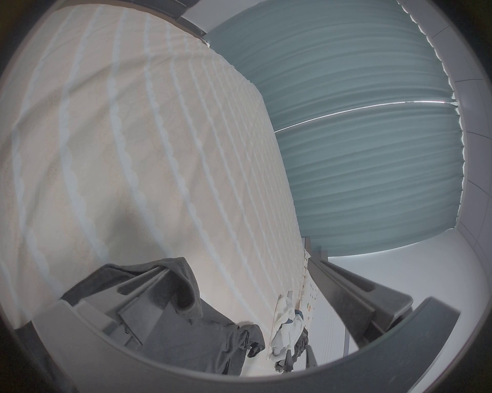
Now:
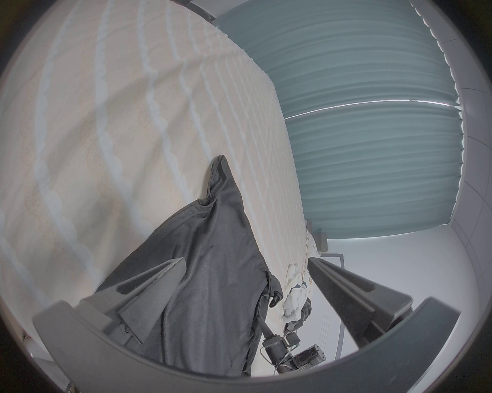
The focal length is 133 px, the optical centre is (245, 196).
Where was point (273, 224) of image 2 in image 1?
[252, 254]
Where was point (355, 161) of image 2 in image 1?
[354, 172]
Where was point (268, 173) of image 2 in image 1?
[243, 190]
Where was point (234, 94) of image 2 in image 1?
[193, 94]
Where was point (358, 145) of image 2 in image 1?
[356, 155]
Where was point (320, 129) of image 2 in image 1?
[314, 140]
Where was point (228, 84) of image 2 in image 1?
[186, 84]
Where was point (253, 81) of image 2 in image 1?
[230, 85]
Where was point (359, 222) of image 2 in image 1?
[362, 238]
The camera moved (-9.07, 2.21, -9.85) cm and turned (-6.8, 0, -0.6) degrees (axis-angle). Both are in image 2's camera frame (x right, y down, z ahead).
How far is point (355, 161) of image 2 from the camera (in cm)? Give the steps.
Match in image 1: (354, 172)
Lens distortion: too large to triangulate
Estimated depth ≈ 114.7 cm
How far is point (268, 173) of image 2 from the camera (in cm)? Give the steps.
Match in image 1: (243, 190)
Lens distortion: small
With the camera's turn undone = (243, 190) rotated by (6.8, 0, 0.6) degrees = (243, 174)
Disparity in x = 243 − 268 = -25 px
Pixels from centre = 243 − 245 = -2 px
Depth = (focal length × move right − pixels from centre × move ahead) / disparity = (133 × (-9.07) − (-2) × (-9.85)) / (-25) = (-1206.31 − 19.7) / (-25) = -1226.01 / (-25) = 49.0 cm
